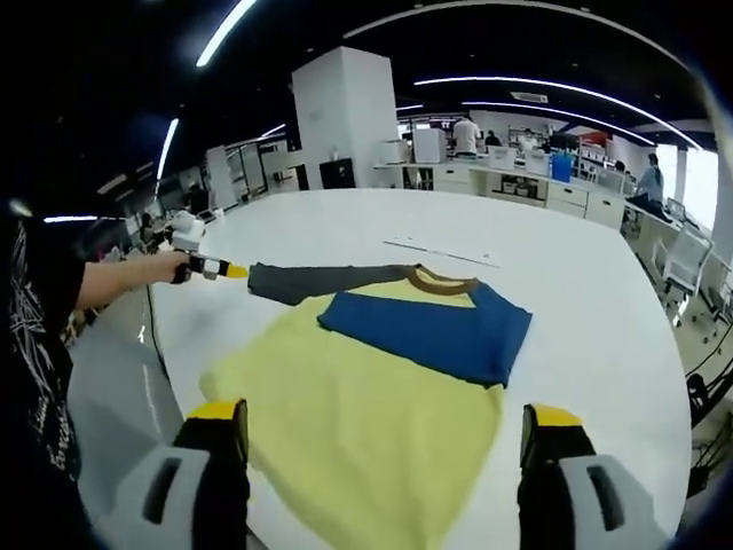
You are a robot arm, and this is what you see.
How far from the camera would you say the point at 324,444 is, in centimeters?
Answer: approx. 20.7 cm
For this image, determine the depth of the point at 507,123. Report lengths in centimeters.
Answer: approx. 448.6 cm
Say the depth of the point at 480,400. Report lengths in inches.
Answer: approx. 9.0 in
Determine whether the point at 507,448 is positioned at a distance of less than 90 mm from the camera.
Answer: no
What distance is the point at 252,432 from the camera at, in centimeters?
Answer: approx. 21.4 cm
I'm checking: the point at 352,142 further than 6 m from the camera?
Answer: no
